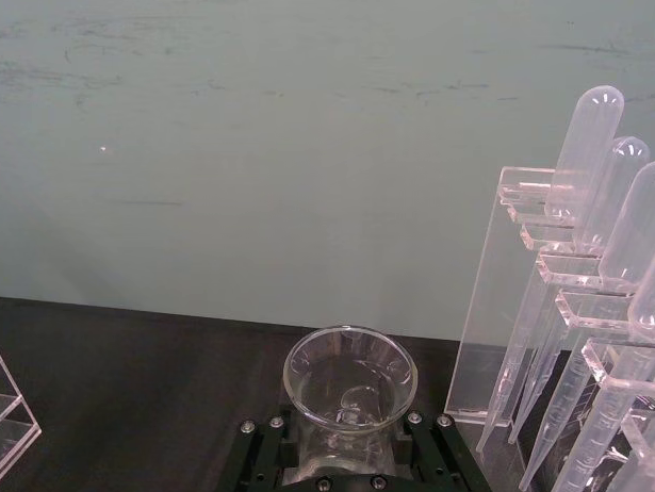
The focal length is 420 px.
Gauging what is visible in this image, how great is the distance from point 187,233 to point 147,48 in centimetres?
27.6

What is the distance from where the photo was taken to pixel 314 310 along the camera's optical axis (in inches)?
28.99

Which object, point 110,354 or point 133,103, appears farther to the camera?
point 133,103

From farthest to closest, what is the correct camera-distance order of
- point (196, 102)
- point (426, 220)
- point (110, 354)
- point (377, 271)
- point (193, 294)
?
point (193, 294), point (377, 271), point (426, 220), point (196, 102), point (110, 354)

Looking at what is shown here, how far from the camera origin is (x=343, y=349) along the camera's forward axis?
0.152 metres

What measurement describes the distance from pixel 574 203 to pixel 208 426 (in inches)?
10.49

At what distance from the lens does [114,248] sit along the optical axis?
0.710 m

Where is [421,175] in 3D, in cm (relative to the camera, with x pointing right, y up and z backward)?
(12.6, 9.5, -56.3)

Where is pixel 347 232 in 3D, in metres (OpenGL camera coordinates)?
(0.030, 0.020, -0.633)

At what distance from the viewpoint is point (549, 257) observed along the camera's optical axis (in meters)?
0.151

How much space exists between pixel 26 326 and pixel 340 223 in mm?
400

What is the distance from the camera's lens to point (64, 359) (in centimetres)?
33.9

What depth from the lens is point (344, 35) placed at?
482mm

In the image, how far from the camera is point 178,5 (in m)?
0.492

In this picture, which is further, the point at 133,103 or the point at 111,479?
the point at 133,103

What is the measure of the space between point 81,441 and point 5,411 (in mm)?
50

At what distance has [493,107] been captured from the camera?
50.1 cm

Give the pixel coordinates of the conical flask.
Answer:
(348,398)
